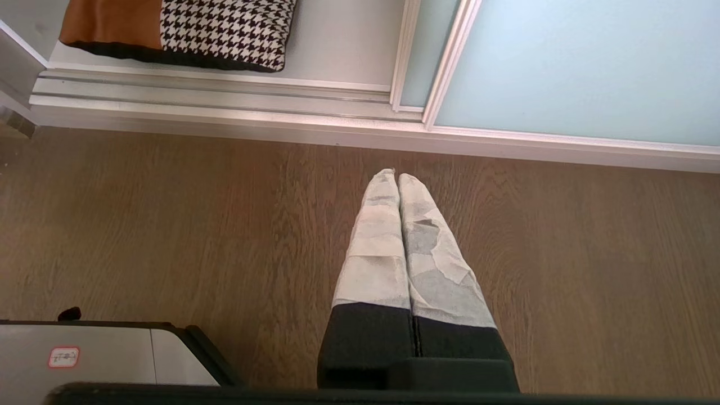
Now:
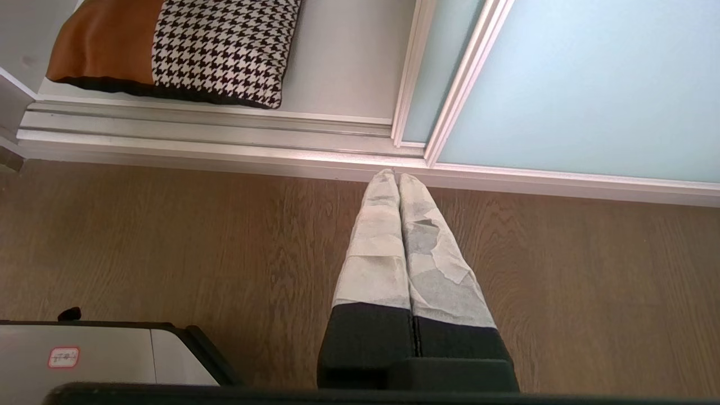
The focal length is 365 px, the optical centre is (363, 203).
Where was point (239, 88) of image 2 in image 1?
[244, 51]
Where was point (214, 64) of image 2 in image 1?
[220, 28]
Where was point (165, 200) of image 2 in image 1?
[172, 165]
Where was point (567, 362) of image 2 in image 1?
[559, 316]
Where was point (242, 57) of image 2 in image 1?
[247, 22]
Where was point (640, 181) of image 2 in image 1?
[630, 144]
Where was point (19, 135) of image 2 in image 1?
[31, 100]
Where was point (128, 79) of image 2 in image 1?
[137, 44]
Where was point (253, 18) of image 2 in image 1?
out of view
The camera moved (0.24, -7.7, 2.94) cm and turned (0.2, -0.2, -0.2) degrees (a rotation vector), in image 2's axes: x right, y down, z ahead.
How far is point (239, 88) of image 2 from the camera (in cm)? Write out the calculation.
In image 1: (244, 51)
Lens distortion: small
With the camera's turn undone = (244, 51) rotated by (-0.2, 0.2, 0.2) degrees = (246, 52)
Parallax in y = 52 − 88 = -36 px
Pixels from centre = 52 − 203 = -151 px
Depth = (focal length × move down − pixels from centre × move ahead) ÷ parallax = (365 × (-7.7) − (-151) × 2.94) ÷ (-36) = (-2810.5 − (-443.94)) ÷ (-36) = -2366.56 ÷ (-36) = 65.7 cm
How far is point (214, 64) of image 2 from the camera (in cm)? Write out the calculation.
In image 1: (220, 28)
Lens distortion: small
With the camera's turn undone = (220, 28) rotated by (-0.2, 0.2, 0.2) degrees = (222, 29)
Parallax in y = 29 − 64 = -35 px
Pixels from centre = 29 − 203 = -174 px
Depth = (focal length × move down − pixels from centre × move ahead) ÷ parallax = (365 × (-7.7) − (-174) × 2.94) ÷ (-35) = (-2810.5 − (-511.56)) ÷ (-35) = -2298.94 ÷ (-35) = 65.7 cm
